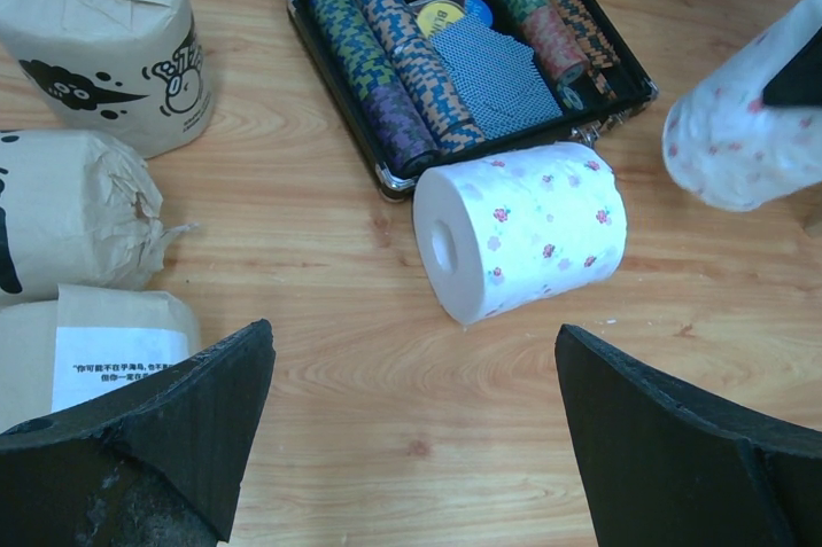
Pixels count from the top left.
Question: Suppose the labelled roll near (43, 200) gets carried past the white roll near (519, 213) to its far side. Would it go left or right across the image?
A) left B) right
Answer: B

Question: Sorting the printed tan roll near (63, 349) and the white roll near (519, 213) by pixel row counted from the top, largest first, which ends up first in the list: the white roll near (519, 213) or the printed tan roll near (63, 349)?
A) the white roll B) the printed tan roll
Answer: B

Question: Shifting the gripper to the camera's right: is that moving closer to the white roll near (519, 213)?
A) no B) yes
Answer: B

